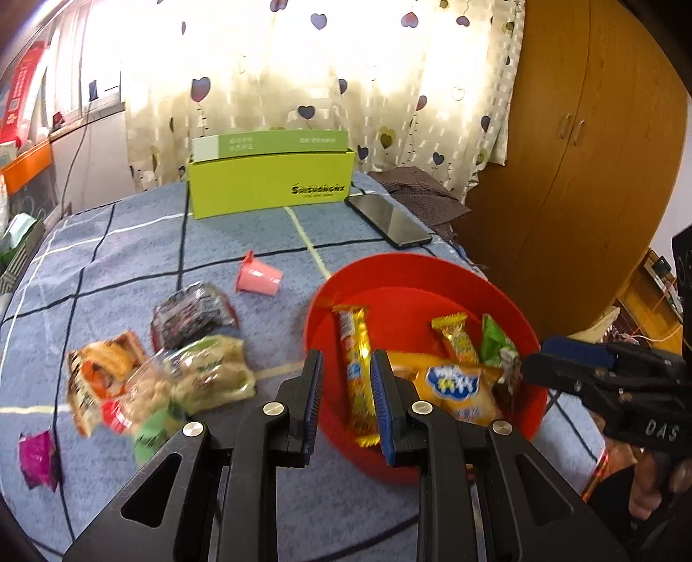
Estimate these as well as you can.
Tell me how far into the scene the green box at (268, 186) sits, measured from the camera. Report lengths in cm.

Approx. 38.2 centimetres

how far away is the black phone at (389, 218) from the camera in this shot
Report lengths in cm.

Approx. 41.9 centimetres

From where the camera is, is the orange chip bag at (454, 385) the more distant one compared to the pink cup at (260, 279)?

No

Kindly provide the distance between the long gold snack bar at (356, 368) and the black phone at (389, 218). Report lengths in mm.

Approx. 293 millimetres

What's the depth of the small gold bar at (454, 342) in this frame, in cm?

Approx. 22.7 centimetres

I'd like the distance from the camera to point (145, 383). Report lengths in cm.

Approx. 13.6 centimetres

